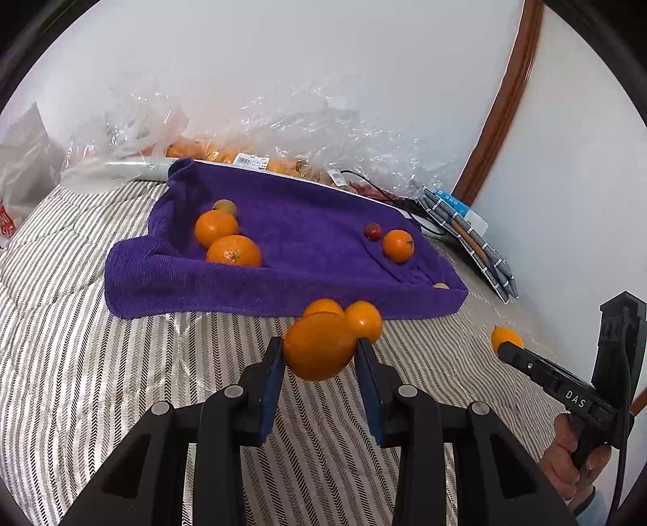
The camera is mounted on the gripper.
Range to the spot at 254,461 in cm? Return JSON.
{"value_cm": 10}
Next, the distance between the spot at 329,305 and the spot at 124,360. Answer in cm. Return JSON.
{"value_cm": 14}
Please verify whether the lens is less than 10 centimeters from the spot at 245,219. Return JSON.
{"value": false}
